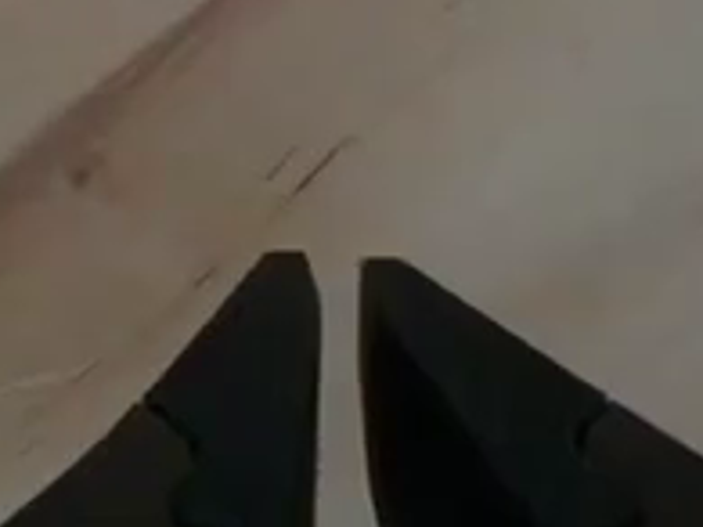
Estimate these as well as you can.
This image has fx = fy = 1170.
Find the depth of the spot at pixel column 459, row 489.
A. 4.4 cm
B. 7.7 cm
B
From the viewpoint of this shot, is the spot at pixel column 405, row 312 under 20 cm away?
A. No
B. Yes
B
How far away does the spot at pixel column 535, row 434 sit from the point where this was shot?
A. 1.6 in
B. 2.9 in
B
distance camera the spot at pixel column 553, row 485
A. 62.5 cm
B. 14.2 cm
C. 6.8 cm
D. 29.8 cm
C
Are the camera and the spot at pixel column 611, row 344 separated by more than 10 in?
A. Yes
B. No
B
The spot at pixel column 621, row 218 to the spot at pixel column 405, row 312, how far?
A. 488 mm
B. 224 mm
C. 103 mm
C
